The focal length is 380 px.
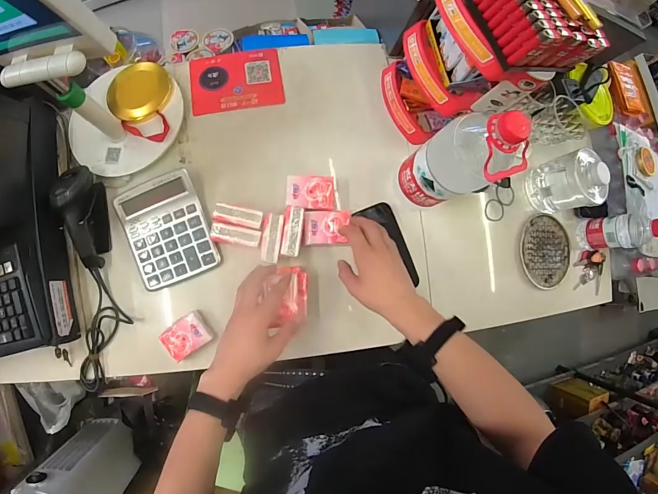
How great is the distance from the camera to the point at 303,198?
598 millimetres

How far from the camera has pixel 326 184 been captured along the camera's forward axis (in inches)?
23.78

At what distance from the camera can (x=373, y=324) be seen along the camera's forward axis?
61.5cm

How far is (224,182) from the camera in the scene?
1.974 ft

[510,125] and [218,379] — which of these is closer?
[510,125]

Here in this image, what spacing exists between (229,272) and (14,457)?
99.8 centimetres

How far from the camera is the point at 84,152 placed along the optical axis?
554 mm

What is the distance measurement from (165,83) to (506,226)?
67.7 cm

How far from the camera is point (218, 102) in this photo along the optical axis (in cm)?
61.7

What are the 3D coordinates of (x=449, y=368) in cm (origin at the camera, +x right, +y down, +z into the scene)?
(14.5, 13.7, 41.7)

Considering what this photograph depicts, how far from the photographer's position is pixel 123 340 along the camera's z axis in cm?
56.2

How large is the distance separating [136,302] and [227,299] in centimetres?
15.6

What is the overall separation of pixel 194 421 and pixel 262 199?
351 mm

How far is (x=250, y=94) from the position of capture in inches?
24.71

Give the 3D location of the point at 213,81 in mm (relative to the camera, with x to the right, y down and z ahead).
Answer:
(-194, -302, 616)

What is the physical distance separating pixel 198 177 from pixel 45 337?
1.165 feet

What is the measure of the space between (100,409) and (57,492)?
72.7 centimetres

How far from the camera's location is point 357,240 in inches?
20.35

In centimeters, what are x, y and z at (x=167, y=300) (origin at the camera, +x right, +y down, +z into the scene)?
(-26.2, 8.4, 57.7)
